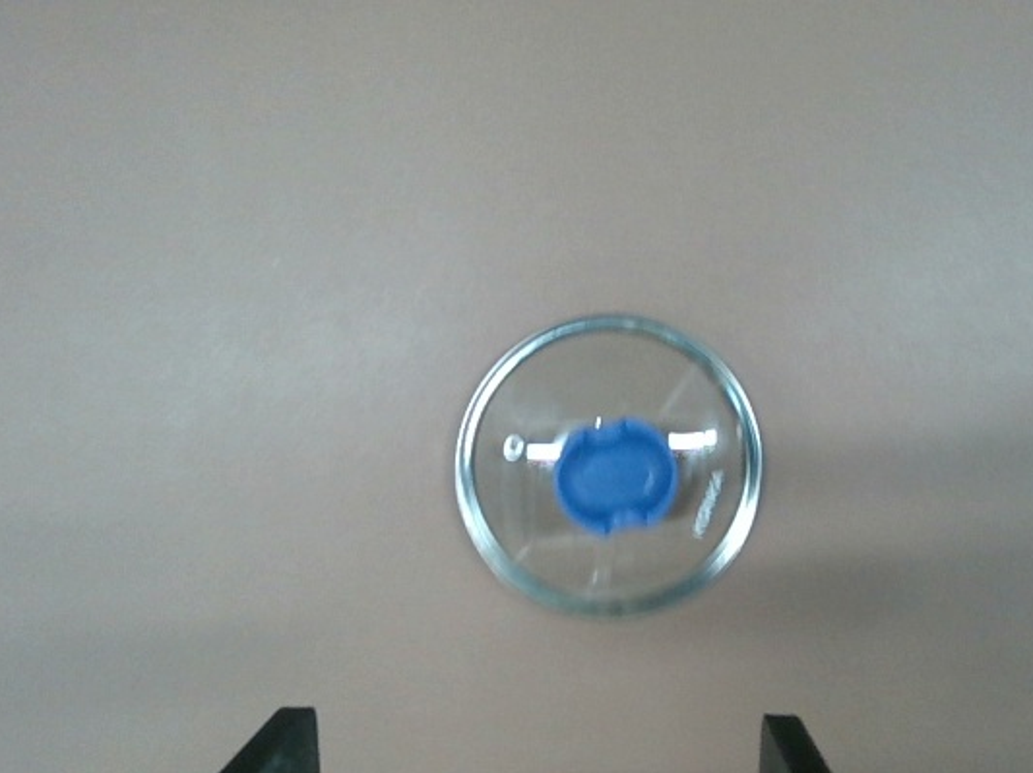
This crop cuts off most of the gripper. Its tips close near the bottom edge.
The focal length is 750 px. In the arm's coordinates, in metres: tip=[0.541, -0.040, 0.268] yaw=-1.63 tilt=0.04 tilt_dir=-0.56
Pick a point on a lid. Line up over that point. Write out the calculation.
Lid: pixel (605, 463)
Where the gripper would land: (562, 555)
Gap right in the image ≈ 0.024 m
Gap up in the image ≈ 0.056 m
Image right, in the arm's axes = (cos(yaw), sin(yaw)) = (cos(-1.63), sin(-1.63)) = (-0.059, -0.998)
Image up, in the arm's axes = (-sin(yaw), cos(yaw)) = (0.998, -0.059)
Move = gap right * image right + gap up * image up = 0.024 * (-0.059, -0.998) + 0.056 * (0.998, -0.059) = (0.054, -0.027) m
Target = tip + move = (0.541, -0.040) + (0.054, -0.027) = (0.595, -0.067) m
Distance to move = sqrt(0.054^2 + (-0.027)^2) = 0.060 m
Lined up already (within 0.02 m)? 0.060 >= 0.02, so no
